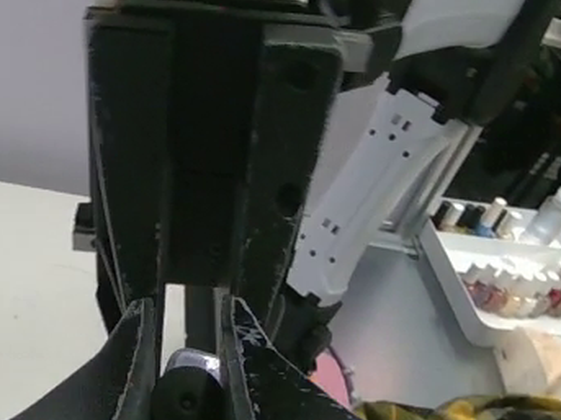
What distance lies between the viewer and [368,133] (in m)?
0.557

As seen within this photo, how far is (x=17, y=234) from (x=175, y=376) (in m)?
0.665

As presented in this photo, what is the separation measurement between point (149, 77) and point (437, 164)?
74.6cm

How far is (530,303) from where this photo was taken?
0.878 m

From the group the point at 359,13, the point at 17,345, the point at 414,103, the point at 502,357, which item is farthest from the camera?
the point at 502,357

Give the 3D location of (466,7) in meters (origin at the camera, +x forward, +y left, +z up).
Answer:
(0.419, -0.114, 0.125)

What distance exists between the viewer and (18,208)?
2.475ft

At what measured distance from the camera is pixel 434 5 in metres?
0.385

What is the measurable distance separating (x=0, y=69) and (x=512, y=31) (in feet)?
1.863

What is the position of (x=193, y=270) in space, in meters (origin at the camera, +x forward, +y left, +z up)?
(0.209, 0.029, -0.020)

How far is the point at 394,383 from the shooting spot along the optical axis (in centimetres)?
74.2

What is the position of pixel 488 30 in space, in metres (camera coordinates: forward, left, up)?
(0.459, -0.138, 0.121)

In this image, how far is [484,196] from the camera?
2292mm

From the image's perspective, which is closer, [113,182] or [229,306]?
[229,306]

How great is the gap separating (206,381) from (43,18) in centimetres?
69.6

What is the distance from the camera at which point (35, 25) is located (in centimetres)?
72.1

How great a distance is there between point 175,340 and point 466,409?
0.307 meters

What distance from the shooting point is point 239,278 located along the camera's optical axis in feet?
0.573

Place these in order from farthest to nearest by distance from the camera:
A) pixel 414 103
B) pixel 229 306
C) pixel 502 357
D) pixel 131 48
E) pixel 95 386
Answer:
pixel 502 357
pixel 414 103
pixel 131 48
pixel 229 306
pixel 95 386

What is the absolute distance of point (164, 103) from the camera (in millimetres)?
167

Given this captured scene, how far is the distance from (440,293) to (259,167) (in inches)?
30.10

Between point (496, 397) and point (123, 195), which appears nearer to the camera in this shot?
point (123, 195)

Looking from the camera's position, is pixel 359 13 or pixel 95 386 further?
pixel 359 13
